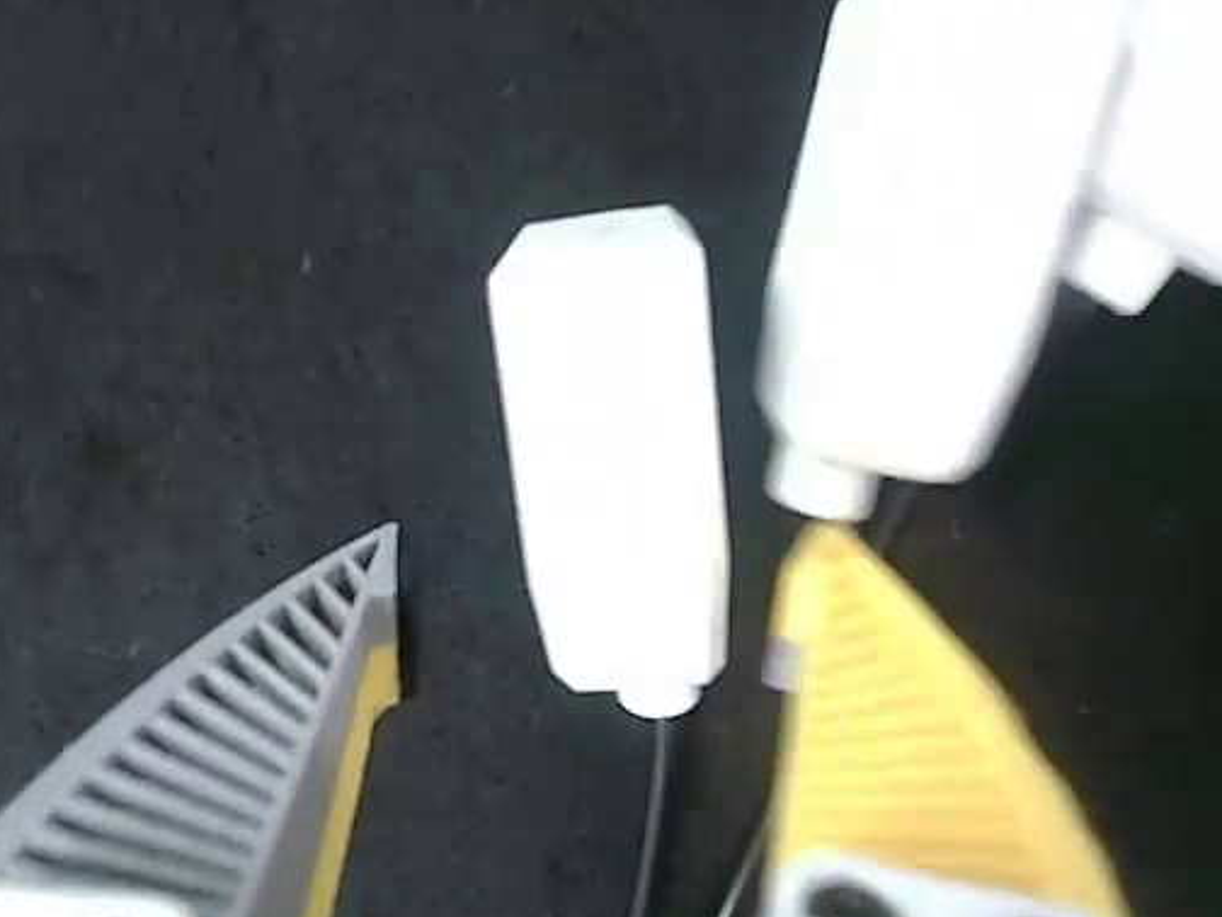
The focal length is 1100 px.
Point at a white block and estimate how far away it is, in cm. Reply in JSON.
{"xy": [600, 299], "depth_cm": 10.7}
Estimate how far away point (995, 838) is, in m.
0.083
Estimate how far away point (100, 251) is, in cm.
14.5
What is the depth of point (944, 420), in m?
0.111
